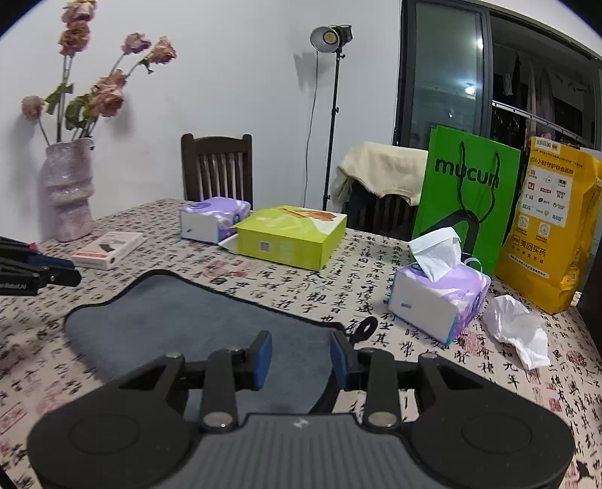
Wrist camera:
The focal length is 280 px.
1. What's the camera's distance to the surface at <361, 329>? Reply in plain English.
The range from the camera to the surface at <361, 329> is 0.317 m.
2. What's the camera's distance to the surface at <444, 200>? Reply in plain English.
The range from the camera to the surface at <444, 200> is 0.446 m.
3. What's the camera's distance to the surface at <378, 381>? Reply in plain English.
The range from the camera to the surface at <378, 381> is 0.074 m.
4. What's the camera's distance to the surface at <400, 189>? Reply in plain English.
The range from the camera to the surface at <400, 189> is 1.250 m.
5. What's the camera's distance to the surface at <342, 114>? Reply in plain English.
The range from the camera to the surface at <342, 114> is 1.670 m.
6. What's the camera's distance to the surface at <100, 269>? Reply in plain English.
The range from the camera to the surface at <100, 269> is 0.398 m.
